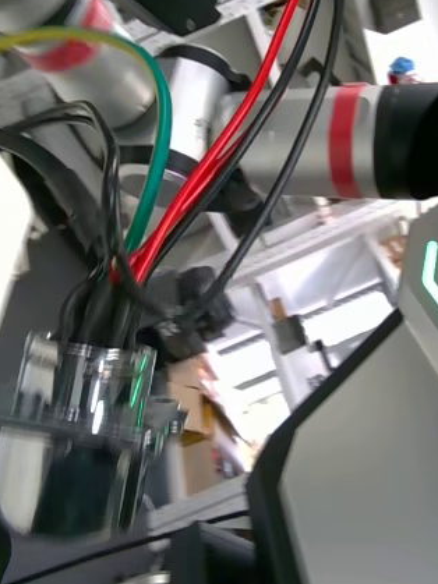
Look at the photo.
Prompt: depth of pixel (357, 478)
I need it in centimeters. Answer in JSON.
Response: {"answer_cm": 21.6}

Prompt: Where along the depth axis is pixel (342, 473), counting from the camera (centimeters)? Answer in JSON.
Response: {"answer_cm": 22.2}

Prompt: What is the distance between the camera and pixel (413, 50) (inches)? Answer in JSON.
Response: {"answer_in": 110.1}

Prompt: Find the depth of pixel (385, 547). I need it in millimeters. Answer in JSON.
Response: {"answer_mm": 195}

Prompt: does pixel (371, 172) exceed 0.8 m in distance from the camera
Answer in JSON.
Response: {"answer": false}

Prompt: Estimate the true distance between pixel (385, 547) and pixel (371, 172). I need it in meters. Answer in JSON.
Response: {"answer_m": 0.257}

